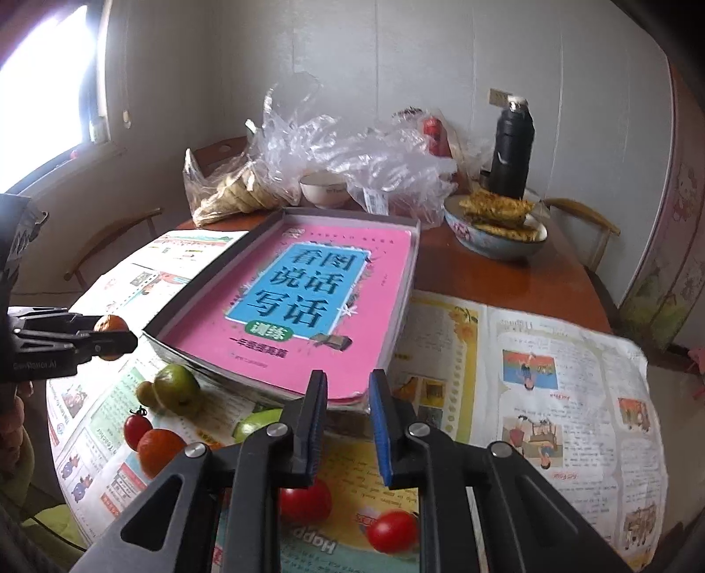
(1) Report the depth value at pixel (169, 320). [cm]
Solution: 24.1 cm.
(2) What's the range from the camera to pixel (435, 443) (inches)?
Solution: 2.7 in.
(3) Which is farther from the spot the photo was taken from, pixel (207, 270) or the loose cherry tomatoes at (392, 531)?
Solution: Pixel (207, 270).
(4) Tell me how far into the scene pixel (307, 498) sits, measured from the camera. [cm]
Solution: 12.2 cm.
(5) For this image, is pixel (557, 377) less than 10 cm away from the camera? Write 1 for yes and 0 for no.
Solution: 0
